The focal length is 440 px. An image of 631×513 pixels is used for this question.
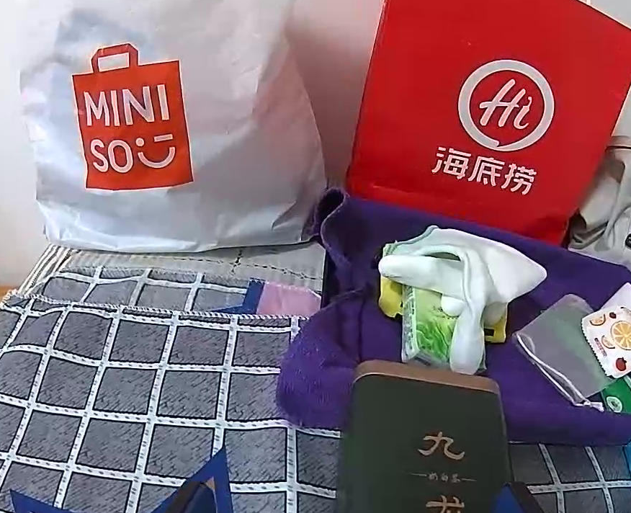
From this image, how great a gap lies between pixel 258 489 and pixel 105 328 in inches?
6.30

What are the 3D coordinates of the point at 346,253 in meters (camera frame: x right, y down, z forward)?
(0.025, -0.003, 0.352)

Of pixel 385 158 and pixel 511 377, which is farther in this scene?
pixel 385 158

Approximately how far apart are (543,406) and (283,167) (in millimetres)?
247

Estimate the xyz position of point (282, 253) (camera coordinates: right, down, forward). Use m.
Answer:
(-0.029, -0.003, 0.382)

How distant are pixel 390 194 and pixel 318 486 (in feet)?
0.889

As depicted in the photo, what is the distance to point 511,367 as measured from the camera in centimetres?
29.9

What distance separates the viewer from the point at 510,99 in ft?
1.100

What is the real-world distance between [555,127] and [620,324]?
0.182 meters

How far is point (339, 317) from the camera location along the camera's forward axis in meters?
0.284

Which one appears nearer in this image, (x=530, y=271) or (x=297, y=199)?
(x=530, y=271)

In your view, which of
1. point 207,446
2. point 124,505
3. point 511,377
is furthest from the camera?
point 511,377

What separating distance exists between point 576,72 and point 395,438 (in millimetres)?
336

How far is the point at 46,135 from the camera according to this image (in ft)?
0.956

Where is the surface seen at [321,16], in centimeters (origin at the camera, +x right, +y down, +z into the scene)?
(0.1, -24.5, 40.1)

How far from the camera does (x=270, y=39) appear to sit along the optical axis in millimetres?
254

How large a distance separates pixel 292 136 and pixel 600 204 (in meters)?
0.331

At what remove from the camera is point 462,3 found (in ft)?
0.963

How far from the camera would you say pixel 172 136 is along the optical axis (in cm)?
27.5

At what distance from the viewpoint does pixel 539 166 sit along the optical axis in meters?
0.367

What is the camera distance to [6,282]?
58.4 cm

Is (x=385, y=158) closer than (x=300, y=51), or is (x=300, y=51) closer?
(x=385, y=158)

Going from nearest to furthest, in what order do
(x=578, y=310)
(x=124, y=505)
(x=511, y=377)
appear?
(x=124, y=505), (x=511, y=377), (x=578, y=310)
